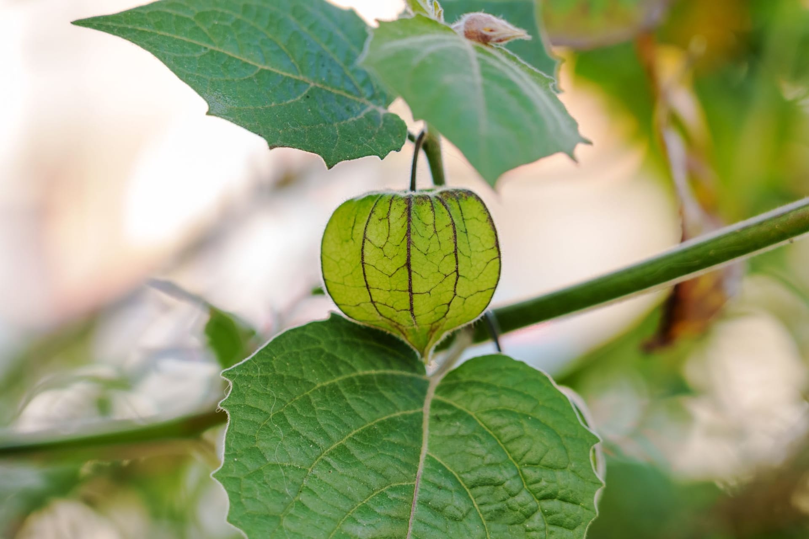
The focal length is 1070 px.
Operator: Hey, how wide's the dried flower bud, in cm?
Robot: 0.5 cm.
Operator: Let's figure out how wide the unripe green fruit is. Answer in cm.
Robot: 3.3 cm.
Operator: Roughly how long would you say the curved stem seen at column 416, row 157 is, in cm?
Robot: 1.2 cm.
